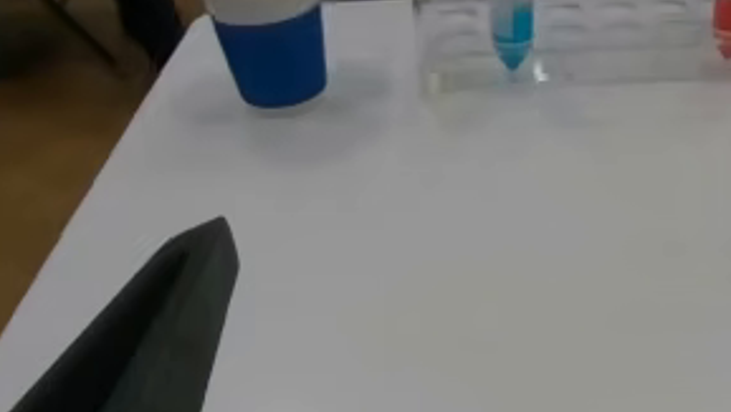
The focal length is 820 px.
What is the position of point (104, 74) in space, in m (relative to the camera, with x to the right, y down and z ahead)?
(-0.692, -0.349, 2.378)

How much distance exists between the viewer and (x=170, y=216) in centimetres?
48.5

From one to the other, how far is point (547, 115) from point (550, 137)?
2.8 cm

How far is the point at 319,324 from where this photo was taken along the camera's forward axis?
0.396 meters

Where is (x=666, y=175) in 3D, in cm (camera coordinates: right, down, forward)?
(17.4, -1.8, 45.6)

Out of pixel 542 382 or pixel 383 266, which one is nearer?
pixel 542 382

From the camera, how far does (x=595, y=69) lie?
0.550 metres

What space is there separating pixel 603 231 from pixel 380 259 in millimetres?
119

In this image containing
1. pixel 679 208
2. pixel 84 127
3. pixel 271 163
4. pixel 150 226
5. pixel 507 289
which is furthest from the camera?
pixel 84 127

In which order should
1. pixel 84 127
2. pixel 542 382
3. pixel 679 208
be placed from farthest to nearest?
pixel 84 127 → pixel 679 208 → pixel 542 382

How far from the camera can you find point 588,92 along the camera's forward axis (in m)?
0.541

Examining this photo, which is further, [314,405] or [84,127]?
[84,127]

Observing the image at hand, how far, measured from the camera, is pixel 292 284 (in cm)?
42.3

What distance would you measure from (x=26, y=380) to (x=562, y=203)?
0.282 m

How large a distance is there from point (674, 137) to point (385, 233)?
189 mm

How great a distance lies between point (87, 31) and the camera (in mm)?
2621

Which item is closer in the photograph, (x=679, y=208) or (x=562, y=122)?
(x=679, y=208)

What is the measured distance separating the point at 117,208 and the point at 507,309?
243 mm

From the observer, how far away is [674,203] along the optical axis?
43.3cm

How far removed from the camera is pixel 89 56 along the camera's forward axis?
248.2 cm

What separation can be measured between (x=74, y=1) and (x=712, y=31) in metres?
2.615

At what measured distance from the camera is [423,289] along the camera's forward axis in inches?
15.98

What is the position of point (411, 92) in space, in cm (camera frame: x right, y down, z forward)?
(3.3, -7.7, 57.0)
